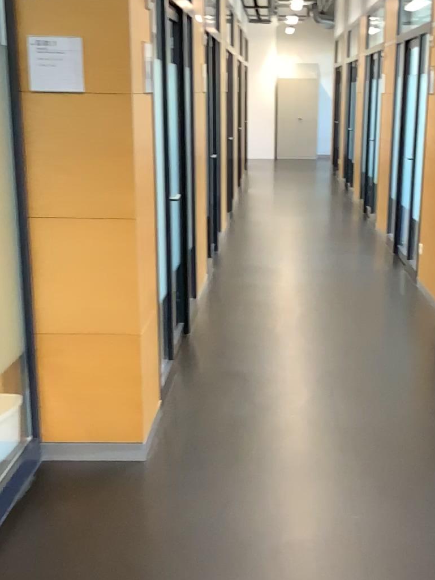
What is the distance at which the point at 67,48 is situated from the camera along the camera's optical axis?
3.63 m

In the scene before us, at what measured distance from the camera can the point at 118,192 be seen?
3749 mm

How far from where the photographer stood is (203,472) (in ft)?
12.6

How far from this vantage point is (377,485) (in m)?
3.68

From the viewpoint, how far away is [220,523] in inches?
133

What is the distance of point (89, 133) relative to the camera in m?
3.69

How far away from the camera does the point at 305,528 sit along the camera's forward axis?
10.9ft

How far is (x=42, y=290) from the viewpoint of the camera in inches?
151

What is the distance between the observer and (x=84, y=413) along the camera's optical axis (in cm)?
398

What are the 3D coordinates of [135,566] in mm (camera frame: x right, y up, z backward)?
(-281, -947, -3081)
